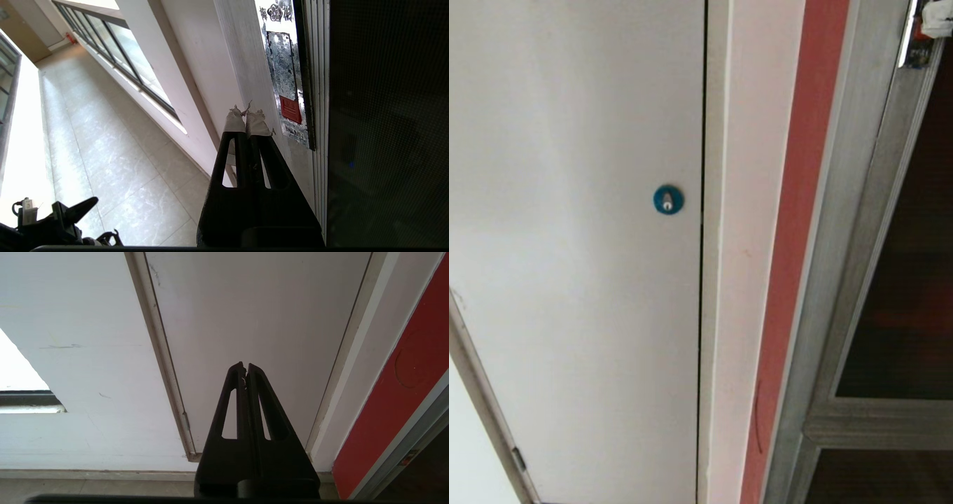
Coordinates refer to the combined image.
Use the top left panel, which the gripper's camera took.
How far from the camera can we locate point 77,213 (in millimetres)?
552

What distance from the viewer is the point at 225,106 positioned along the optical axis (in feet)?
2.308

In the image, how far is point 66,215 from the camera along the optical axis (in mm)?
538
